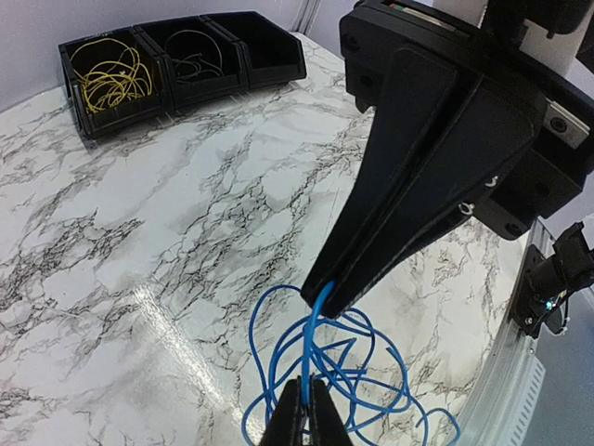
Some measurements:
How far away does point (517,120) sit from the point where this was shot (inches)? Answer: Around 2.5 inches.
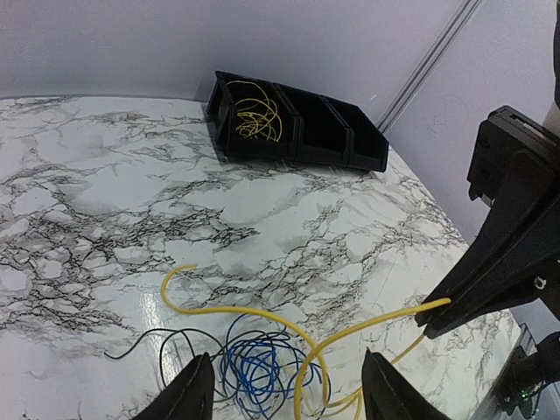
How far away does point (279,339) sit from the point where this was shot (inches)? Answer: Around 11.6 inches.
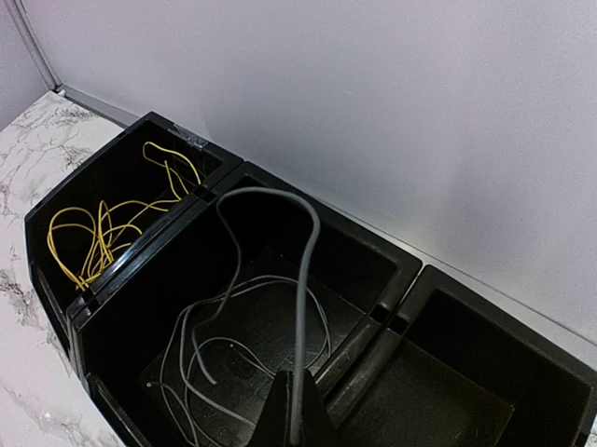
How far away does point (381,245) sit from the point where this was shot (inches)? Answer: Around 5.9 inches.
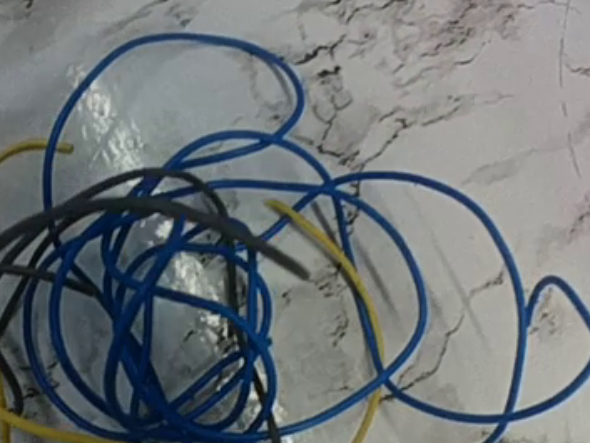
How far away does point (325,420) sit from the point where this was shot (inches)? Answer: Around 5.2 inches.
